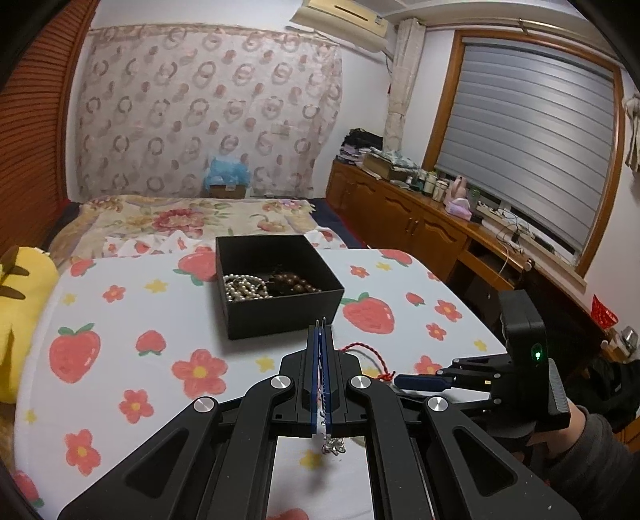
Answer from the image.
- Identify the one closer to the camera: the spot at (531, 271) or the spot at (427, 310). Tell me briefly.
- The spot at (427, 310) is in front.
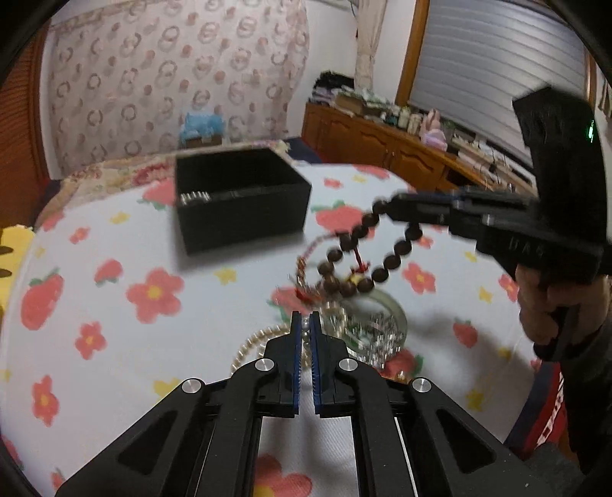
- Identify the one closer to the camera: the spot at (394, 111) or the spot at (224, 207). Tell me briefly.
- The spot at (224, 207) is in front.
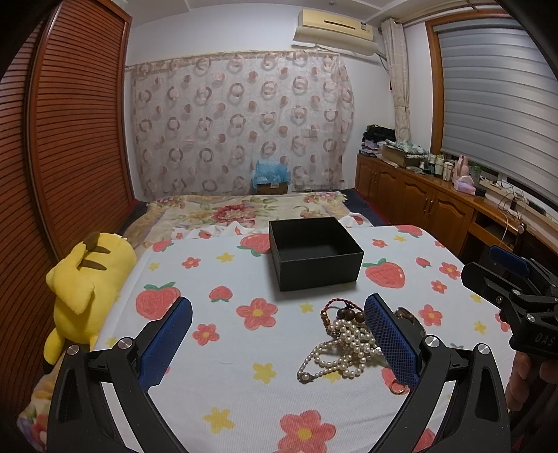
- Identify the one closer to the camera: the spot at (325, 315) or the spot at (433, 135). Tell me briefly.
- The spot at (325, 315) is in front.
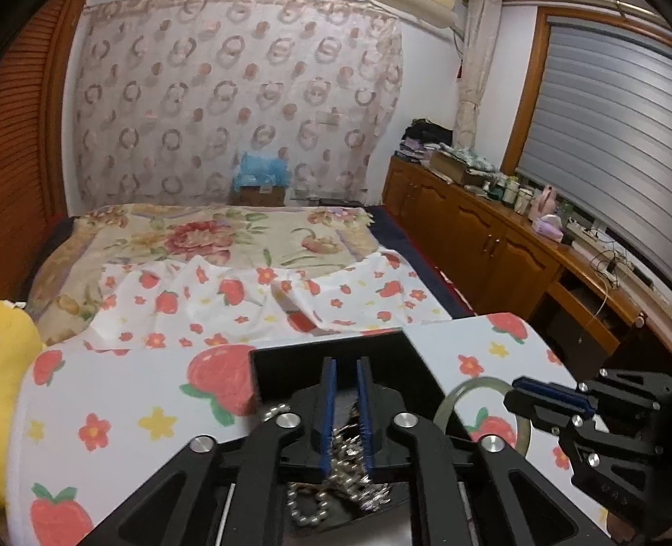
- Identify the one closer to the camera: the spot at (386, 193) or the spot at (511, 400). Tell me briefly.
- The spot at (511, 400) is in front.
